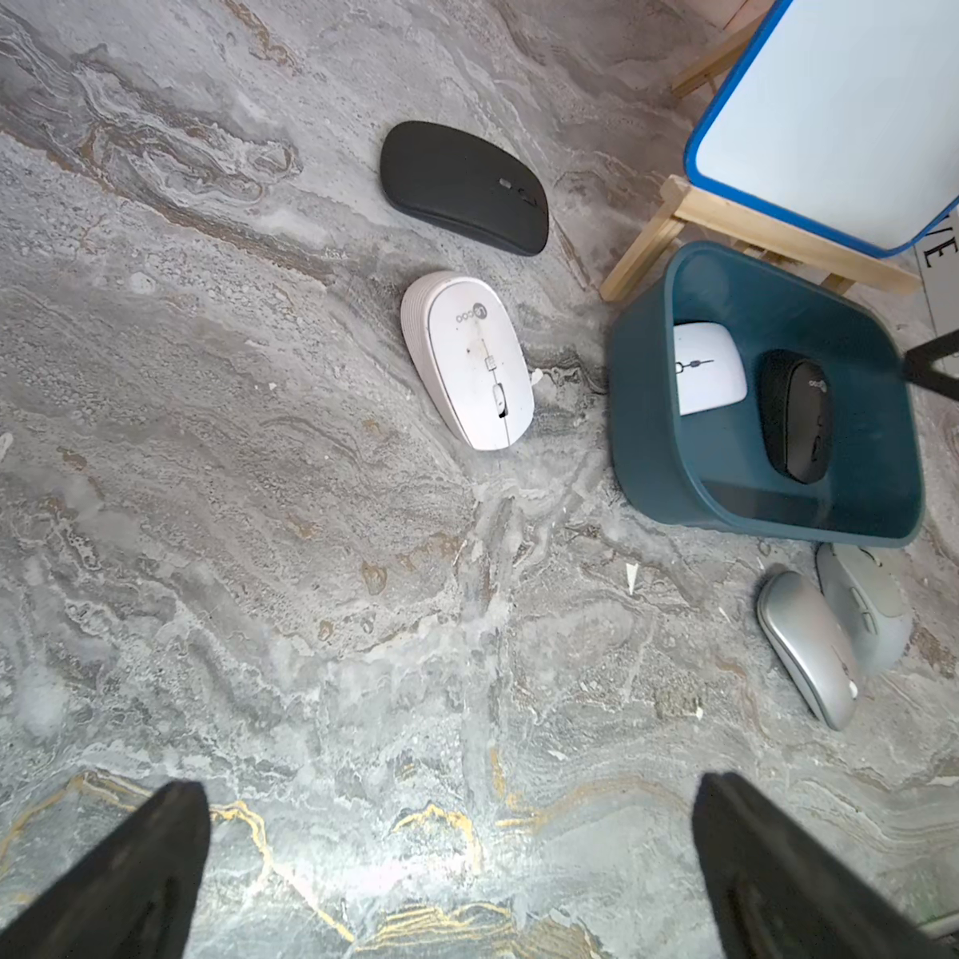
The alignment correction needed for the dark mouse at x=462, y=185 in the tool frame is 0.6 centimeters to the right and 9.4 centimeters up.
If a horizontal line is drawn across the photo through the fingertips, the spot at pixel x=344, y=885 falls below it.
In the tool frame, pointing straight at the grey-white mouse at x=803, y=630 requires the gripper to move down.
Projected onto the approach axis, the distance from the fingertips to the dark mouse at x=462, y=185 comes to 28.9 centimeters.
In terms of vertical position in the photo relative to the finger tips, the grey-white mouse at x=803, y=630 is further up.
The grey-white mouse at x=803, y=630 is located 36.8 centimeters from the end effector's fingertips.
